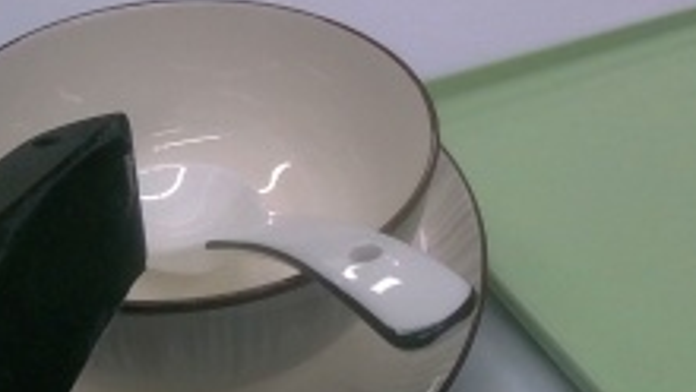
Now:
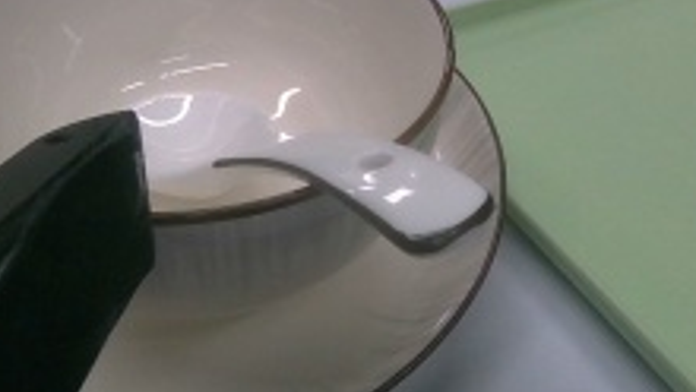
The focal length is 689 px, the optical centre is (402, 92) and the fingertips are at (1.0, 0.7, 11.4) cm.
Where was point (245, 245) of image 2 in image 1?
[236, 328]
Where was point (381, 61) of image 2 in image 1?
[368, 140]
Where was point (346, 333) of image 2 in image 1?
out of view
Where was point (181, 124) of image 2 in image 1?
[174, 197]
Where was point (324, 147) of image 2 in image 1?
[313, 233]
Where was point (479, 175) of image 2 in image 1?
[460, 252]
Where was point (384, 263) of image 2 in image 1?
[368, 339]
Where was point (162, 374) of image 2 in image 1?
out of view
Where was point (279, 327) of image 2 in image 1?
out of view
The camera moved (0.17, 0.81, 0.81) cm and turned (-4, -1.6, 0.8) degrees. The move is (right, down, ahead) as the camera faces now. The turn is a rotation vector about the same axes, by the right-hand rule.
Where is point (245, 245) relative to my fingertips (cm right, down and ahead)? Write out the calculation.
Match in image 1: (236, 328)
Lens distortion: small
Without the rotation = (236, 328) rotated by (4, 1.6, -0.8) degrees = (262, 276)
Disparity in y = 276 - 245 = 31 px
Pixels from centre = 276 - 92 = 184 px
Depth = (focal length · move down - pixels from centre · move ahead) / disparity = (689 · 0.81 - 184 · 0.81) / 31 = (558.09 - 149.04) / 31 = 409.05 / 31 = 13.2 cm
Right of the camera = (x - centre x) · depth / focal length = (245 - 402) · 13.2 / 689 = -3.0 cm
Down from the camera = (y - centre y) · depth / focal length = (245 - 92) · 13.2 / 689 = 2.9 cm
From the fingertips = (right, down, depth) - fingertips = (-3.0, 2.9, 13.2) - (1.0, 0.7, 11.4) = (-4.0, 2.2, 1.8) cm
If I closed now, would that point be between the fingertips? no
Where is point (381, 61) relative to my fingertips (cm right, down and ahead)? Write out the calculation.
Match in image 1: (368, 140)
Lens distortion: small
Without the rotation = (368, 140) rotated by (4, 1.6, -0.8) degrees = (388, 92)
Disparity in y = 92 - 61 = 31 px
Pixels from centre = 92 - 92 = 0 px
Depth = (focal length · move down - pixels from centre · move ahead) / disparity = (689 · 0.81 - 0 · 0.81) / 31 = (558.09 - 0) / 31 = 558.09 / 31 = 18.0 cm
Right of the camera = (x - centre x) · depth / focal length = (381 - 402) · 18.0 / 689 = -0.5 cm
Down from the camera = (y - centre y) · depth / focal length = (61 - 92) · 18.0 / 689 = -0.8 cm
From the fingertips = (right, down, depth) - fingertips = (-0.5, -0.8, 18.0) - (1.0, 0.7, 11.4) = (-1.5, -1.5, 6.6) cm
If I closed now, would that point be between the fingertips? no
